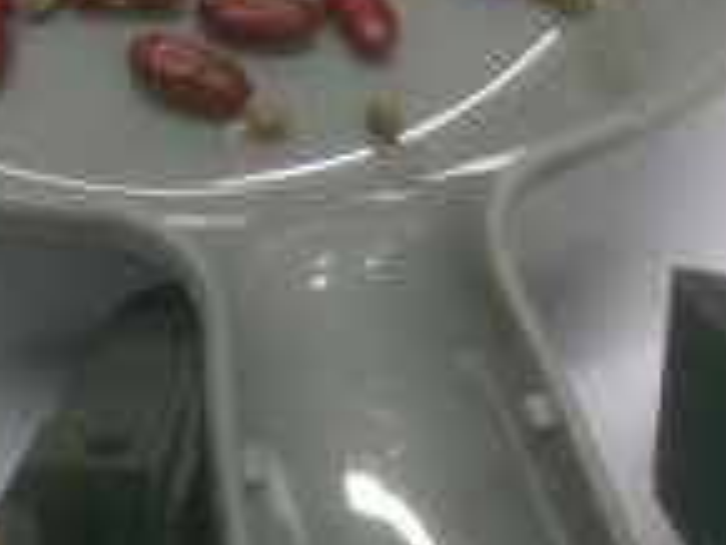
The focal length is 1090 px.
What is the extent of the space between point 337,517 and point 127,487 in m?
0.020

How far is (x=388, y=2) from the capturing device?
5.63 inches

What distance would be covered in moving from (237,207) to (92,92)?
0.025 metres

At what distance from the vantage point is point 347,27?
0.139m

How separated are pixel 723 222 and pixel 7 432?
0.302 ft

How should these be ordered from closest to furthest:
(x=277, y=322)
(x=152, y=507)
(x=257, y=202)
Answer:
1. (x=152, y=507)
2. (x=277, y=322)
3. (x=257, y=202)

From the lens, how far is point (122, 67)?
13.0cm

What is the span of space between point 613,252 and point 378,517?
6.0 cm

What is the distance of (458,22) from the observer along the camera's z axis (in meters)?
0.148

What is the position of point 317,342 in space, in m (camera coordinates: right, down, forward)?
(-0.004, 0.006, 0.097)

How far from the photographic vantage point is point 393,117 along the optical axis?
0.129 m

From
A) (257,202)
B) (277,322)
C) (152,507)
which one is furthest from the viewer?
(257,202)

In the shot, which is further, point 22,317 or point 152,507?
point 22,317

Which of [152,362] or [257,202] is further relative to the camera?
[257,202]

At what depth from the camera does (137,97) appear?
12.8 cm

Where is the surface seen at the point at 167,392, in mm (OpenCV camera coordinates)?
(-15, 9, 81)

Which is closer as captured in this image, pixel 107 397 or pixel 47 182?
pixel 107 397

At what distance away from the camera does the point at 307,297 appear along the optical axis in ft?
0.330

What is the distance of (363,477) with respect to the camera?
88 millimetres

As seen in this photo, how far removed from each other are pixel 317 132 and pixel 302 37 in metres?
0.016

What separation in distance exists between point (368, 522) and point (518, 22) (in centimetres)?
8.7

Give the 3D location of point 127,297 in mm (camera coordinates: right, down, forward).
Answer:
(-22, 2, 104)

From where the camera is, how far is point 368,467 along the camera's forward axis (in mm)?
89
